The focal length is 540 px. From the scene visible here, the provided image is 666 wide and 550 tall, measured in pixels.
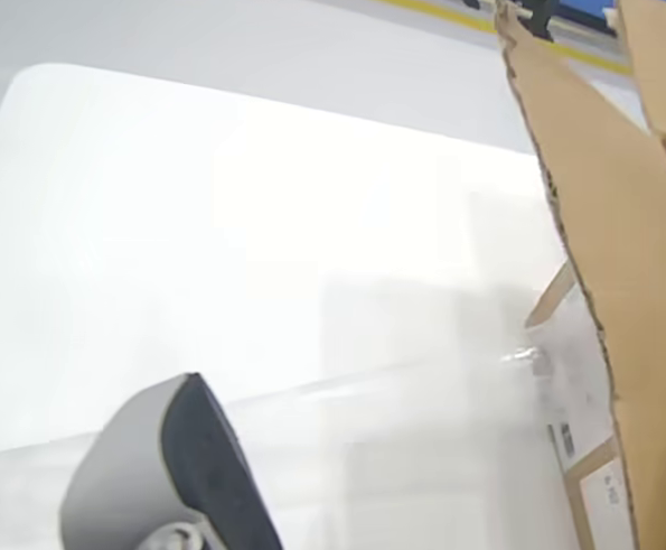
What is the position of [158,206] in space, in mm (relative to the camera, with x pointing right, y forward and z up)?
(-107, 384, 40)

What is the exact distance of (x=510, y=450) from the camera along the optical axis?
30.4 centimetres

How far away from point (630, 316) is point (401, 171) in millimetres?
345

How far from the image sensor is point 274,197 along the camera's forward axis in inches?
16.24

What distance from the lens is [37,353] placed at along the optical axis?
304mm

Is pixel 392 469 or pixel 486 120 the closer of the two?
pixel 392 469

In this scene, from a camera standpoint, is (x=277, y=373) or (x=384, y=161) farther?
(x=384, y=161)

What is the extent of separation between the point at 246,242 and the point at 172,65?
1.364m

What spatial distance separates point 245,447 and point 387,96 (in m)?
1.625

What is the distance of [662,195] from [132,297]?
279 mm

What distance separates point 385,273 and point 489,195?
14.7 centimetres

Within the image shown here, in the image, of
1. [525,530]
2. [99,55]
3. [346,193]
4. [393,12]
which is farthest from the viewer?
[393,12]

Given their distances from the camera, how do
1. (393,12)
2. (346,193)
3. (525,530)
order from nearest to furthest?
1. (525,530)
2. (346,193)
3. (393,12)

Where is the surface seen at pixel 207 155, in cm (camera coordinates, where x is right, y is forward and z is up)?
(-8.4, 42.5, 8.1)

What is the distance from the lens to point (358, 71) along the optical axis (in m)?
1.820

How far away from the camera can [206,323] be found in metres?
0.333

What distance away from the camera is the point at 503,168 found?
1.642ft

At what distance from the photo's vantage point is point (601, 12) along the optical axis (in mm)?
2286

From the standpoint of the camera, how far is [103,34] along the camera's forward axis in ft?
5.297

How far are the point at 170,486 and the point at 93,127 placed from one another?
37.7cm

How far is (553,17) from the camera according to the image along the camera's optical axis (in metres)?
2.329

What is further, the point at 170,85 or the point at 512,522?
the point at 170,85

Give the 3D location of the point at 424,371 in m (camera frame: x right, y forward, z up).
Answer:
(0.057, 0.335, -0.059)
